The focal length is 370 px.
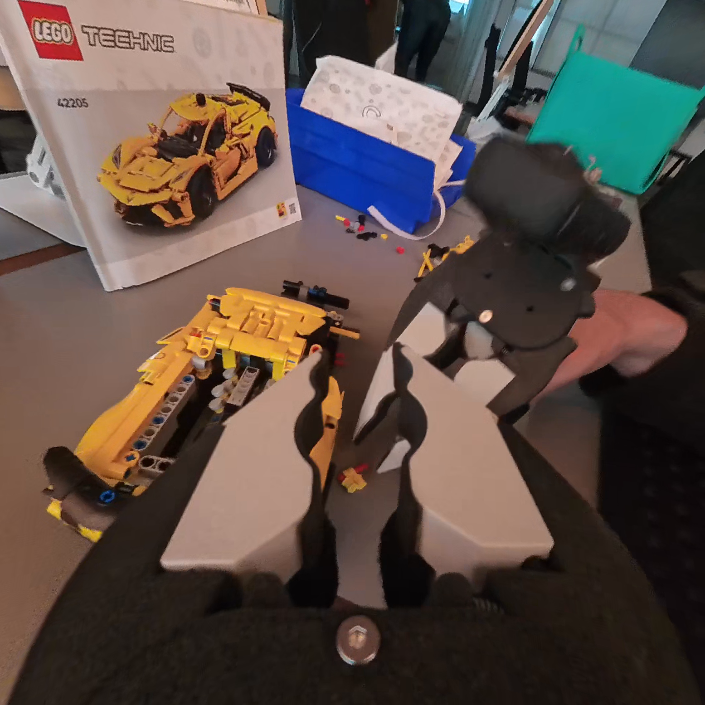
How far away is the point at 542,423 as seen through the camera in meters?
0.32

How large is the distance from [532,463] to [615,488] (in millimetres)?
250

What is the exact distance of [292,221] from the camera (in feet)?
1.66

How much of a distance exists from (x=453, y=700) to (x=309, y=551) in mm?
37

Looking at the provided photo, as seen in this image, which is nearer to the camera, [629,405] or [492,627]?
[492,627]

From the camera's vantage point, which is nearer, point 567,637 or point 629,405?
point 567,637

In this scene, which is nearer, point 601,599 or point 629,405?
point 601,599

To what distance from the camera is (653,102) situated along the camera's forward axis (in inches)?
41.74

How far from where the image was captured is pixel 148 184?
328 millimetres

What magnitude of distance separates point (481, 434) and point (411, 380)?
0.03 metres

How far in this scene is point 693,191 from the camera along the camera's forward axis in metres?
1.08

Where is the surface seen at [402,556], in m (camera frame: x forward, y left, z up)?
(0.202, -0.030, -0.121)

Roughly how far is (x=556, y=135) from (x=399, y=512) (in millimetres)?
1490

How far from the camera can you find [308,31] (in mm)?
1215

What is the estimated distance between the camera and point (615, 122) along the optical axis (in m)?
1.12

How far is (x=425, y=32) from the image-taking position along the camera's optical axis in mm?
3608

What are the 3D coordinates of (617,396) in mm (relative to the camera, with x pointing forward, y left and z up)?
(279, -211, -37)

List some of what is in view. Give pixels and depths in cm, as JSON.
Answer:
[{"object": "teal bag", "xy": [615, 115], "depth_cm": 111.4}, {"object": "blue bin", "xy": [355, 162], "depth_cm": 54.3}, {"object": "partly built yellow toy-brick car", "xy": [214, 374], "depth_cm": 24.1}, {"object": "grey table", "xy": [2, 374], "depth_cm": 25.0}, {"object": "instruction booklet", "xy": [153, 138], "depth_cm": 32.2}]
